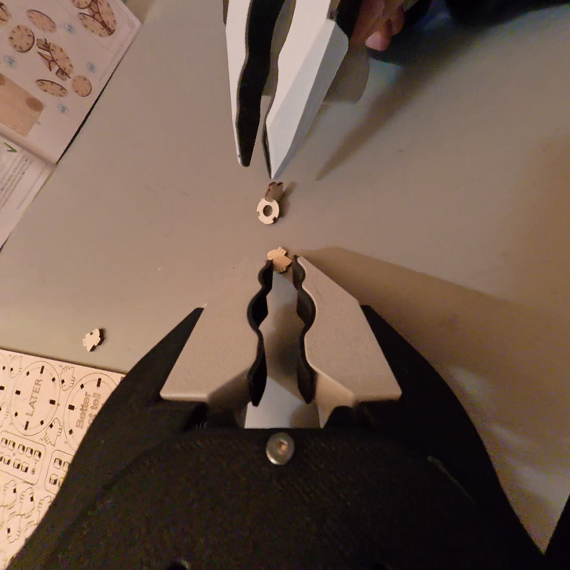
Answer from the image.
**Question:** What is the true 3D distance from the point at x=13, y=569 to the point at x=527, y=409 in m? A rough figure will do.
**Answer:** 0.17 m

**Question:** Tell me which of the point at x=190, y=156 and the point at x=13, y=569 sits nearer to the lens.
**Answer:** The point at x=13, y=569

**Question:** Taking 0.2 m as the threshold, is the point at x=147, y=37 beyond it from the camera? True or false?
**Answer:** True

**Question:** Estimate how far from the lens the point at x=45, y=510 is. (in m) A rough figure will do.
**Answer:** 0.16 m

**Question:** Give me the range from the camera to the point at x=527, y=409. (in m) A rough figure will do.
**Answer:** 0.11 m

